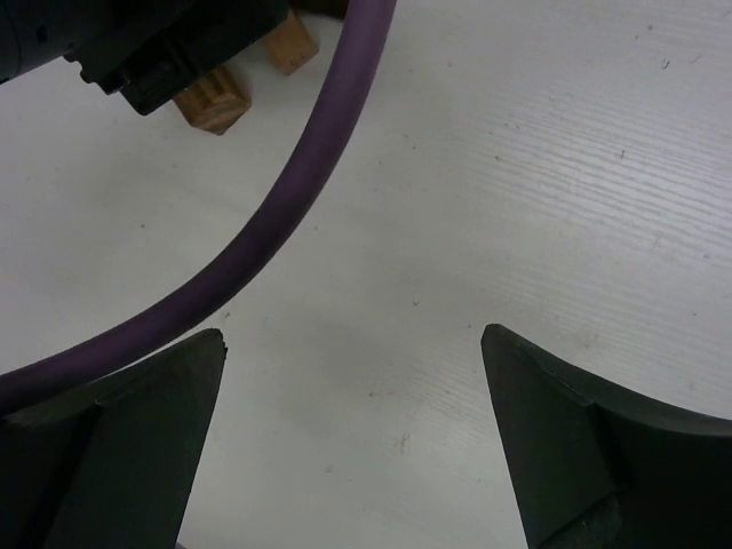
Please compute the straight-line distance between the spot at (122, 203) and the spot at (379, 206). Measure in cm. About 18.6 centimeters
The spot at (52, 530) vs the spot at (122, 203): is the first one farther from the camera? No
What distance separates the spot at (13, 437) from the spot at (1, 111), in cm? About 38.4 centimeters
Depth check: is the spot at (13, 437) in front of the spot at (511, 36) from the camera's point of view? Yes
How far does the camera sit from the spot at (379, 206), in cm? About 25.9 centimeters
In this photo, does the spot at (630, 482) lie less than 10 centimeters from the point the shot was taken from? Yes
